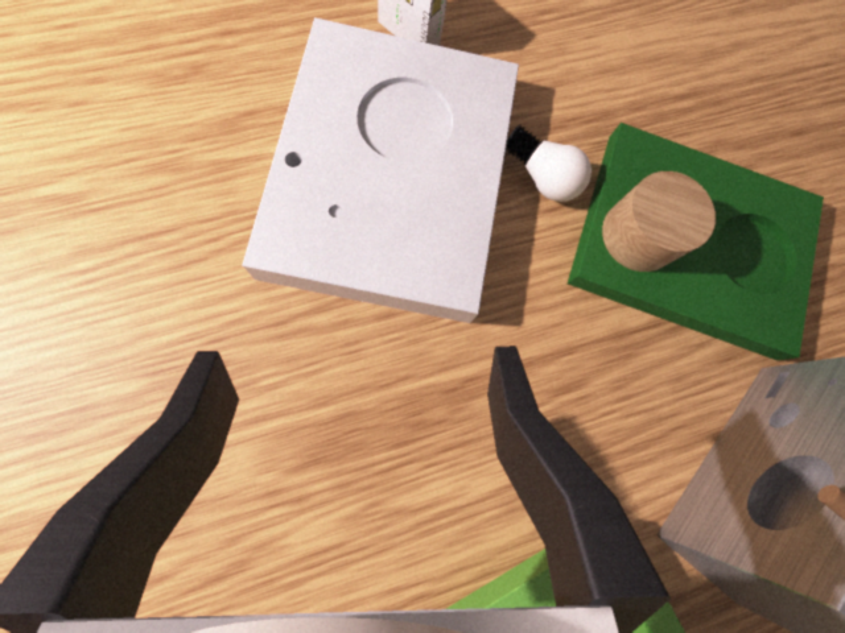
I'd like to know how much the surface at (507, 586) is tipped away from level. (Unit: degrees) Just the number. 89
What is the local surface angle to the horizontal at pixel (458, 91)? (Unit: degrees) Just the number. 0
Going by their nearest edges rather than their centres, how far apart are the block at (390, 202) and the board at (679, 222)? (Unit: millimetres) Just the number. 51
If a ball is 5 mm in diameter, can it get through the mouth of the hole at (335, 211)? Yes
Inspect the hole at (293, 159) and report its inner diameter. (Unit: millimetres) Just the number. 9
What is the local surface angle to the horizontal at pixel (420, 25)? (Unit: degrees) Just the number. 89
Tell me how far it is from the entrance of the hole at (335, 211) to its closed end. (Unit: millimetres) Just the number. 3
